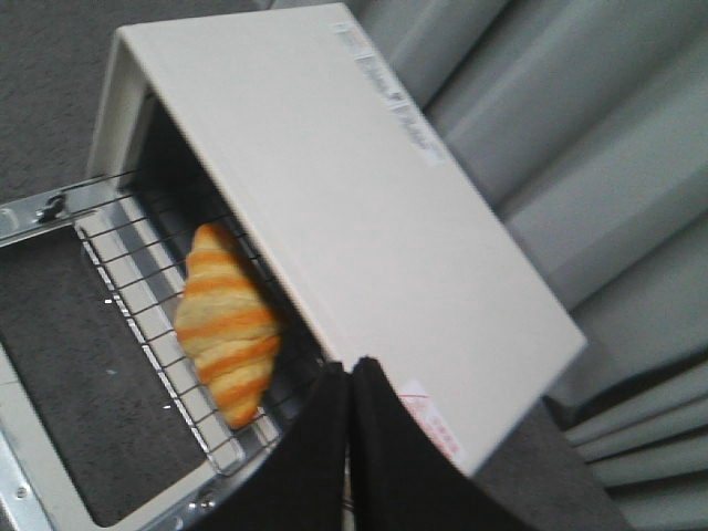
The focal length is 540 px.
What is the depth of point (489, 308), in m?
0.378
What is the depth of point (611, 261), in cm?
53.5
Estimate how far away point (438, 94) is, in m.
0.617
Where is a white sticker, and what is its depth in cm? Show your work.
Location: (414, 397)
Opposite edges: (405, 384), (461, 466)
Apparent span = sqrt((461 - 405)**2 + (466 - 384)**2) = 99 px
Physical span ~ 5.4 cm
Depth = focal length * physical span / apparent span = 540 * 5.4 / 99 = 29.5 cm
